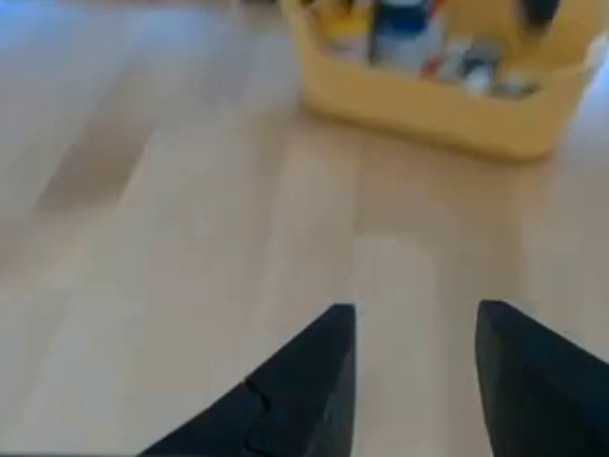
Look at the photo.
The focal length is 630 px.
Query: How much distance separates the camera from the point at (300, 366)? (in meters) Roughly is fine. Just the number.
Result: 0.08
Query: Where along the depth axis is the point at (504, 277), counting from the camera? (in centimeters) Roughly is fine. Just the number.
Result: 34
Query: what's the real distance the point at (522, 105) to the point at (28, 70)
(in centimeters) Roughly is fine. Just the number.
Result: 36
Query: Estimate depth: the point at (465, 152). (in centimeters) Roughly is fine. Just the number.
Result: 42
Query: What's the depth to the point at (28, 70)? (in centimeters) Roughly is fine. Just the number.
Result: 48
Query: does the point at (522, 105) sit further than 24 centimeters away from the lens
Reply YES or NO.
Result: YES
